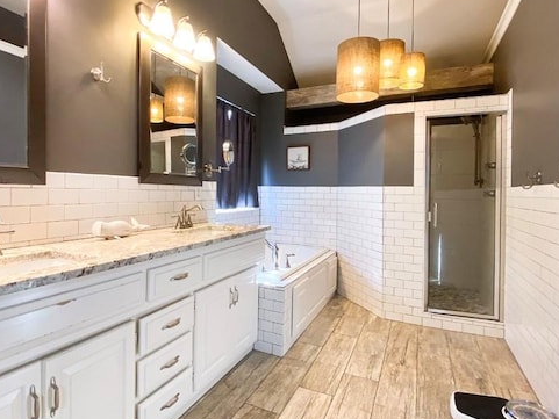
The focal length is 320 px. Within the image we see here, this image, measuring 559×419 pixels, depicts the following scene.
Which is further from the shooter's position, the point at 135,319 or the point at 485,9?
the point at 485,9

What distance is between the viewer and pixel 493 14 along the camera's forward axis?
317 centimetres

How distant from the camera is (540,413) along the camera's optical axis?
65.4 inches

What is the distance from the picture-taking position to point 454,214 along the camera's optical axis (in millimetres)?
3267

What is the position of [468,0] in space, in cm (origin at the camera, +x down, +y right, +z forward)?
(-197, 177, 310)

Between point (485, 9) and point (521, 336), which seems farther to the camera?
point (485, 9)

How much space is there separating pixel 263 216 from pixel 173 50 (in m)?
2.47

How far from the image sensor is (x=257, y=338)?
7.75ft

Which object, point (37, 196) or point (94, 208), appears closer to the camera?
point (37, 196)

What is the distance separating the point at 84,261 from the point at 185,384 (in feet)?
2.79

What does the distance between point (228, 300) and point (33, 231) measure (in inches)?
41.5

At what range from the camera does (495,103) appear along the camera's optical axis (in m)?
2.77

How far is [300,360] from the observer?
2260 mm

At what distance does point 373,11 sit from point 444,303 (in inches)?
117

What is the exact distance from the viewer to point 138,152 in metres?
1.95

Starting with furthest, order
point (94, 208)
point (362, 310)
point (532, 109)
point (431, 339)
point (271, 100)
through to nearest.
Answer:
point (271, 100), point (362, 310), point (431, 339), point (532, 109), point (94, 208)

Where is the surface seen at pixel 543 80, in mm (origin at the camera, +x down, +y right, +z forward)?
(-768, 1564, 1979)

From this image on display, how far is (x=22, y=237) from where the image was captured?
1.35 metres

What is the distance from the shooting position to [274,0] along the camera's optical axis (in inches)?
129

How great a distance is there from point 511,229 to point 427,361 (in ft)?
4.01

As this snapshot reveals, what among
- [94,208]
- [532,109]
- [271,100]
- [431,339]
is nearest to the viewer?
[94,208]

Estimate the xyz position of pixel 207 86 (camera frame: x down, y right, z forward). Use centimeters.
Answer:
(-99, -59, 257)

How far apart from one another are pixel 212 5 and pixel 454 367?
3.26 meters
